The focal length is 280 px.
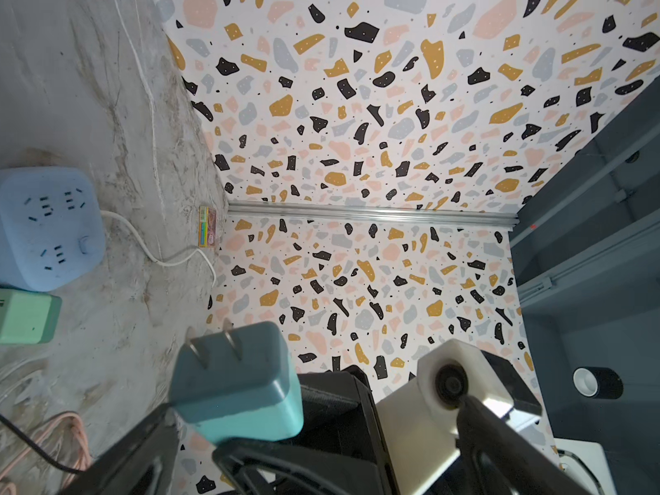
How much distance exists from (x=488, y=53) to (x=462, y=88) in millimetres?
66

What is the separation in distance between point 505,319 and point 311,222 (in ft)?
2.188

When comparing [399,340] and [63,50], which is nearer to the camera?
[63,50]

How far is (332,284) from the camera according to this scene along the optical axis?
2.775 ft

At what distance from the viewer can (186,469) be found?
595 millimetres

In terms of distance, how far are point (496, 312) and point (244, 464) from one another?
3.133ft

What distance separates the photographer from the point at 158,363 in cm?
46.0

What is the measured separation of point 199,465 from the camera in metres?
0.603

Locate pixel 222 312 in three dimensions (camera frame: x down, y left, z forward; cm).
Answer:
(17.2, 30.3, 75.6)

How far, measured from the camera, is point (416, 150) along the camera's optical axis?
74.7cm

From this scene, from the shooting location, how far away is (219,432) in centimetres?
10.1

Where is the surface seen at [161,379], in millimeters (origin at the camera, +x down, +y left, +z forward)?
(221, 301, 469)

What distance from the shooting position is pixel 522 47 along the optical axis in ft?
1.812

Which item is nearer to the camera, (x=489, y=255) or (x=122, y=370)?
(x=122, y=370)

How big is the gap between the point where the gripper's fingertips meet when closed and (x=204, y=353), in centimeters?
4.3

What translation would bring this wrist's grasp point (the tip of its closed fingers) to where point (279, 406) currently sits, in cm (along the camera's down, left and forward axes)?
(-0.1, 1.2, 0.3)

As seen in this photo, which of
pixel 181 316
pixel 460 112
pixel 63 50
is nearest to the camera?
pixel 63 50

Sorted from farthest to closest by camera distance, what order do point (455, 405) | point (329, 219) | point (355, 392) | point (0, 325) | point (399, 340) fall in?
1. point (329, 219)
2. point (399, 340)
3. point (0, 325)
4. point (355, 392)
5. point (455, 405)

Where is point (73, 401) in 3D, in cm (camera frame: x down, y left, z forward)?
(16.1, 28.8, 28.7)

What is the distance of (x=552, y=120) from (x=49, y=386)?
0.993 metres

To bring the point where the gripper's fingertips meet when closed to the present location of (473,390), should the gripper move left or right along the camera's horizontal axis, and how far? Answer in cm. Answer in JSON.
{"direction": "right", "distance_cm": 7.1}

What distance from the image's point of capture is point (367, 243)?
92.3 centimetres

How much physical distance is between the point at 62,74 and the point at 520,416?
0.447 m

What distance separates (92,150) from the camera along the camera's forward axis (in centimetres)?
30.8

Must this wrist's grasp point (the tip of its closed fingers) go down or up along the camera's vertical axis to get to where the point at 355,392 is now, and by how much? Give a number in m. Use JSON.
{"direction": "down", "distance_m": 0.027}

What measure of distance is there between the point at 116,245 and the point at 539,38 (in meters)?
0.769

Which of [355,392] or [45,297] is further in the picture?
[45,297]
